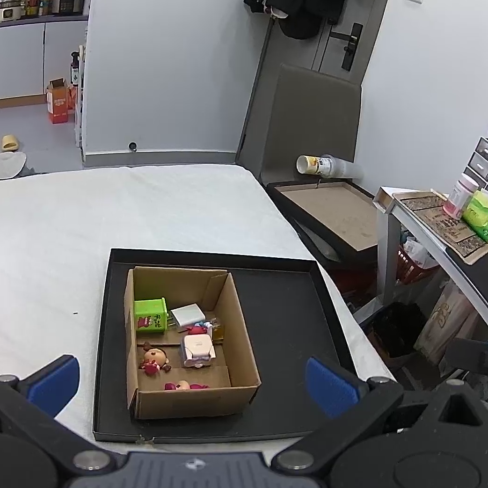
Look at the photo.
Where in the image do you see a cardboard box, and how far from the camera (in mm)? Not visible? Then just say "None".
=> (240, 337), 471 mm
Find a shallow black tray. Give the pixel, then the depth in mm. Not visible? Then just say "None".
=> (292, 318), 611 mm
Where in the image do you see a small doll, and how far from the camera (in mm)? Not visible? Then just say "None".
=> (154, 360), 468 mm
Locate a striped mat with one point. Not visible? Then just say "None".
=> None
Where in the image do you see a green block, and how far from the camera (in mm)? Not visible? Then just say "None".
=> (150, 316), 499 mm
